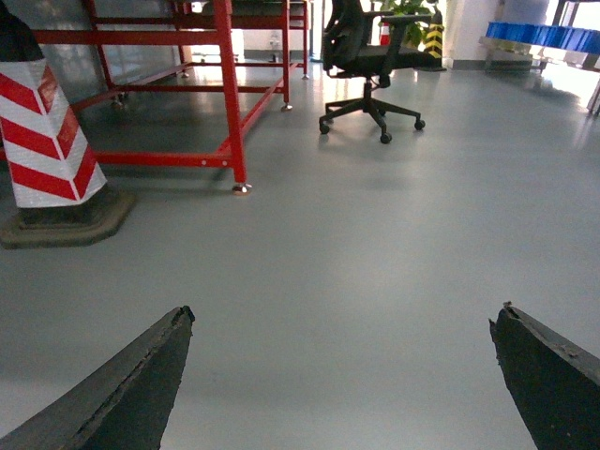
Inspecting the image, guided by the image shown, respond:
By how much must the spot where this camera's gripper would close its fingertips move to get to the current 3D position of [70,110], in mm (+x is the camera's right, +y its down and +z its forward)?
(-759, -418, 1094)

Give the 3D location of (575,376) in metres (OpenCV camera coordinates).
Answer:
(0.051, 0.027, 0.072)

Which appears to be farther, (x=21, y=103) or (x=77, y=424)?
(x=21, y=103)

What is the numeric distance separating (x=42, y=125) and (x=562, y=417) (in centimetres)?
135.6

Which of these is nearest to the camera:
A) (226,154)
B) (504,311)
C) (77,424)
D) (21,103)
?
(77,424)

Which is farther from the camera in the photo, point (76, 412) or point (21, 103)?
point (21, 103)

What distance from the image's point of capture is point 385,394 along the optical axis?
0.741 metres

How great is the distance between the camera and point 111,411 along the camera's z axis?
0.230 ft

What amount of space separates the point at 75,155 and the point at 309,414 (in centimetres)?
107.0

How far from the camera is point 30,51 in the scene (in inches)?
41.32

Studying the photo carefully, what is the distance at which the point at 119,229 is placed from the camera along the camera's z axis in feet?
4.158

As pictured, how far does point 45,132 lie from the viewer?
3.624 feet

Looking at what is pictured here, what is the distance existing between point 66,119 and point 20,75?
0.159 metres

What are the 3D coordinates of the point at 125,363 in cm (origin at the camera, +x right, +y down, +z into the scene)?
(-3.8, 2.7, 7.8)

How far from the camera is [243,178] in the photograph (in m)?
1.477

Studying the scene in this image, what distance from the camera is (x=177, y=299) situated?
96.9 cm

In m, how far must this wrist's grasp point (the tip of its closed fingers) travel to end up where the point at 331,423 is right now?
0.676

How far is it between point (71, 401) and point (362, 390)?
0.752 meters

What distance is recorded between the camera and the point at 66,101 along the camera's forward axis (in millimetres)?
1178

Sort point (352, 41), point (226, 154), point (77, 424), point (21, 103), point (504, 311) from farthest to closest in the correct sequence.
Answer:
point (352, 41) > point (226, 154) > point (21, 103) > point (504, 311) > point (77, 424)

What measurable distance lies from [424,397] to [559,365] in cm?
74.6

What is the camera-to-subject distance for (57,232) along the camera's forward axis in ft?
3.915

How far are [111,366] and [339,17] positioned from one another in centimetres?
231.5

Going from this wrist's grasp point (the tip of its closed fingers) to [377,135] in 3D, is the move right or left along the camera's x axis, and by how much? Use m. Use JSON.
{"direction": "right", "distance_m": 0.403}

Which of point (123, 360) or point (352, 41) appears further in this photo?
point (352, 41)

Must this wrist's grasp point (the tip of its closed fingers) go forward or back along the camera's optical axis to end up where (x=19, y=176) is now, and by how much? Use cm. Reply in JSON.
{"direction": "forward", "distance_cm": 104.5}

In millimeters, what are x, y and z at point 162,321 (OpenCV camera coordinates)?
(-35, 22, 93)
